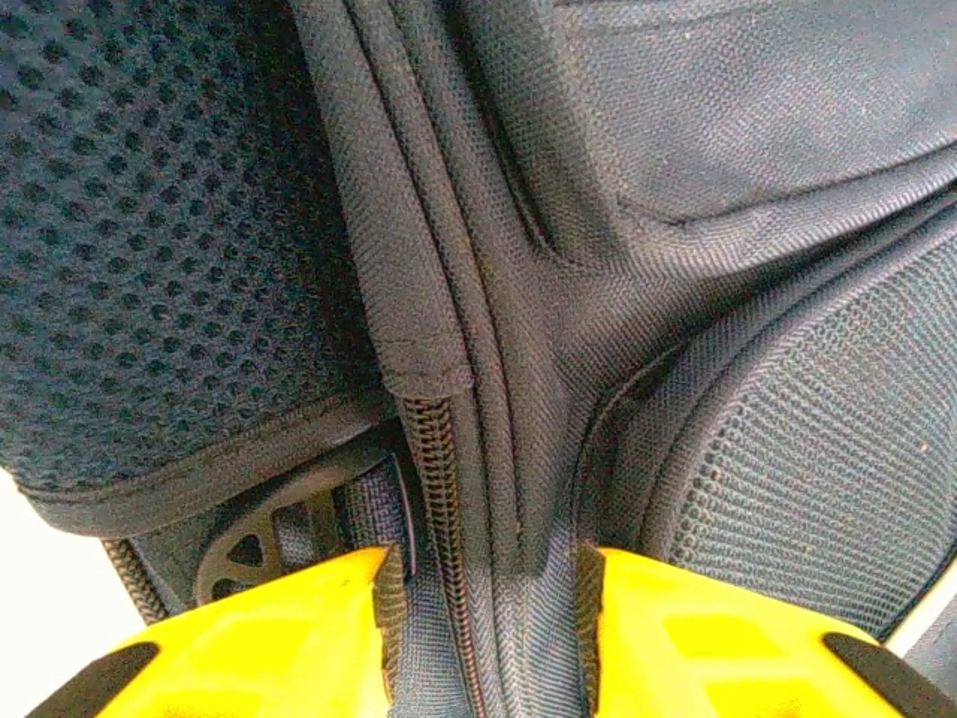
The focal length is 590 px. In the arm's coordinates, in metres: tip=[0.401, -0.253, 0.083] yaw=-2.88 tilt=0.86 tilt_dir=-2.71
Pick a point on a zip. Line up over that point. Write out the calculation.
Zip: at (434, 494)
Going straight down, the gripper lands at: (489, 577)
Error right in the image ~ -0.006 m
Error up in the image ~ 0.016 m
Image right, in the arm's axes = (cos(yaw), sin(yaw)) = (cos(-2.88), sin(-2.88)) = (-0.966, -0.259)
Image up, in the arm's axes = (-sin(yaw), cos(yaw)) = (0.259, -0.966)
Move = error right * image right + error up * image up = -0.006 * (-0.966, -0.259) + 0.016 * (0.259, -0.966) = (0.010, -0.014) m
Goal = tip + move = (0.401, -0.253) + (0.010, -0.014) = (0.411, -0.267) m
Length of the move = sqrt(0.010**2 + (-0.014)**2) = 0.017 m
Lined up before the move (within 0.02 m)? 0.017 < 0.02, so yes
